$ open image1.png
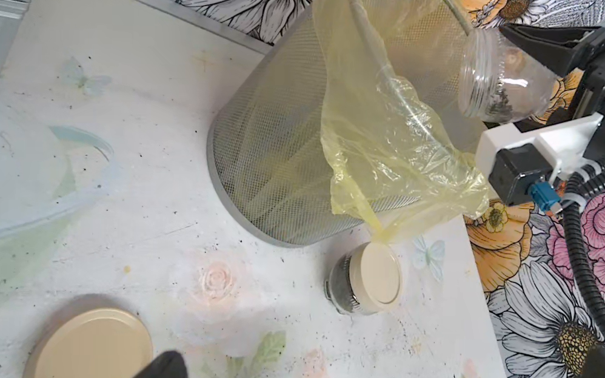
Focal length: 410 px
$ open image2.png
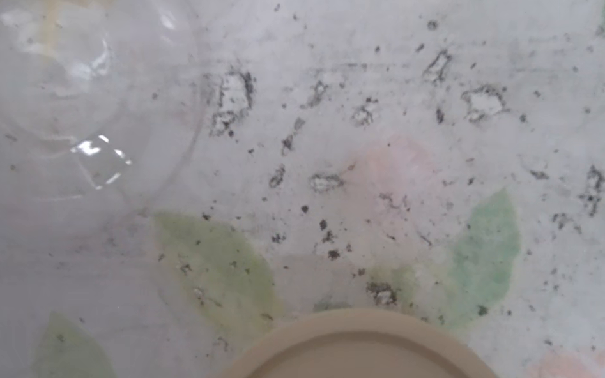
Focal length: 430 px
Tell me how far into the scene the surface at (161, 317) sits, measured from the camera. 4.4 inches
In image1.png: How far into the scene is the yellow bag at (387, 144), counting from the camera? 12.3 inches
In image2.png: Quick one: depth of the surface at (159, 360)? 4.4 inches
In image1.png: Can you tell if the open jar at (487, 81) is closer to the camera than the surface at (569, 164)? Nope
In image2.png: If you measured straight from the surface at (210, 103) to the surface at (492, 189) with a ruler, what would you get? 3.0 inches
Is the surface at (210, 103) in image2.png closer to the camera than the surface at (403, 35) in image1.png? Yep
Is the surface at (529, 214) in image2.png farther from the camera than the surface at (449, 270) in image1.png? Nope
